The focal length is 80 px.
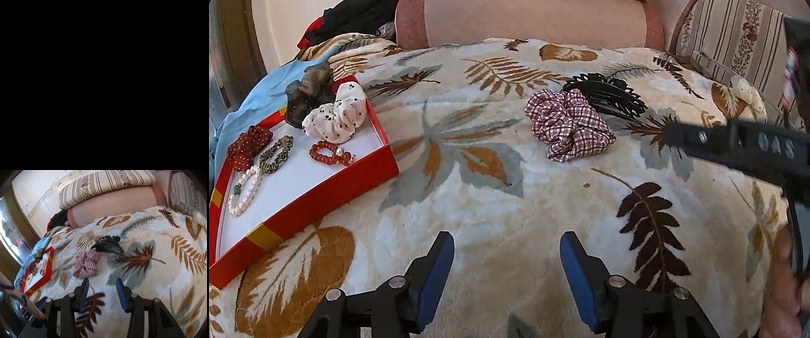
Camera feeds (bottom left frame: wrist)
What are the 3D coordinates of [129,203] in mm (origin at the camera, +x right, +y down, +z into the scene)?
(179, -358, 399)

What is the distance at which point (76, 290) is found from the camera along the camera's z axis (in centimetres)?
8.7

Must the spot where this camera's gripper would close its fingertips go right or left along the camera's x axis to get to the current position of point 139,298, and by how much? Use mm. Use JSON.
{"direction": "right", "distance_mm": 37}

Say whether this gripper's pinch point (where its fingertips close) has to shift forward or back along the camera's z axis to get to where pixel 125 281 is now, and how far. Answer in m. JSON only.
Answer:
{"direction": "forward", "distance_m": 0.026}

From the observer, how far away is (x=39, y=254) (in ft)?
1.084

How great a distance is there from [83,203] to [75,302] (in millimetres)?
613

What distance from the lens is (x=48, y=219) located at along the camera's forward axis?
86.6 centimetres

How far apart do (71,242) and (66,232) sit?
0.933 ft

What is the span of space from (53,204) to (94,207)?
701mm

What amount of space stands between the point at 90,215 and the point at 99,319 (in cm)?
58.9

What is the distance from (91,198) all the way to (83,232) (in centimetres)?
28.5

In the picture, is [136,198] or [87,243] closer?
[87,243]

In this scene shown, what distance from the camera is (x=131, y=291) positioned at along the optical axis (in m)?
0.084

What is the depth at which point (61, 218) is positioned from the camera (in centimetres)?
66.3

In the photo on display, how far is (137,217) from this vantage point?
0.321 meters

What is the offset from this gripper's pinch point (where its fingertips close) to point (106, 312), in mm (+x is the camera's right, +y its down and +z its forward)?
(7, 62, -8)

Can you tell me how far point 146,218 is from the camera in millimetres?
285

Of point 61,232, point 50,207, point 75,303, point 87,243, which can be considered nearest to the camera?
point 75,303

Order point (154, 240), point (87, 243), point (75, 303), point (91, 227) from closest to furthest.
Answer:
1. point (75, 303)
2. point (154, 240)
3. point (87, 243)
4. point (91, 227)

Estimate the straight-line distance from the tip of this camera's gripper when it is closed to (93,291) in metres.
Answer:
0.054

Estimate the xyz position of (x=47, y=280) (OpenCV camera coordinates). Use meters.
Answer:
(-0.203, 0.078, 0.240)

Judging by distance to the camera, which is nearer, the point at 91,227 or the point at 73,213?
the point at 91,227

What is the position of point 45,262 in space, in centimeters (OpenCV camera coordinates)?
(-25.5, 1.6, 29.4)

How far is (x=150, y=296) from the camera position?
11.2 cm

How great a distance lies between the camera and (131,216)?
351 millimetres

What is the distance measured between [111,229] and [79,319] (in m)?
0.324
